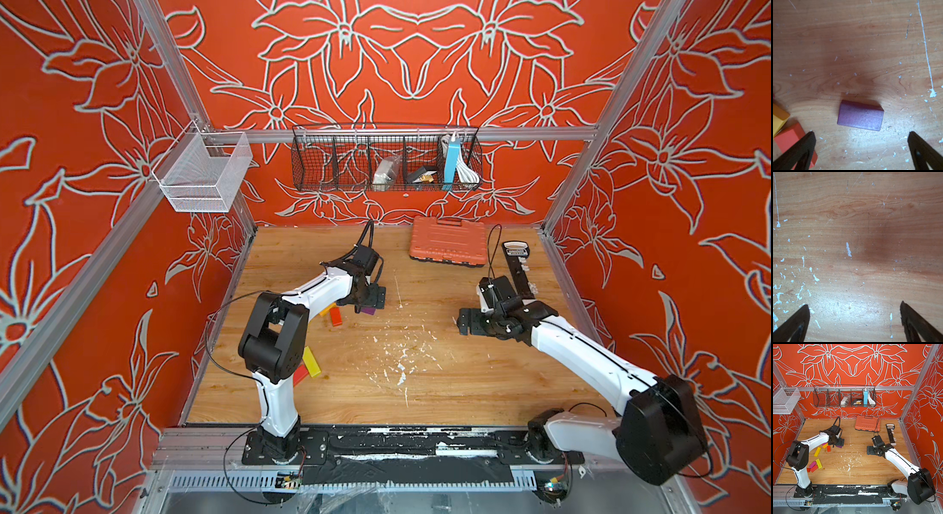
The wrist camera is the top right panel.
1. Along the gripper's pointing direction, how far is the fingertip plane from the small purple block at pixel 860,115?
1.2 inches
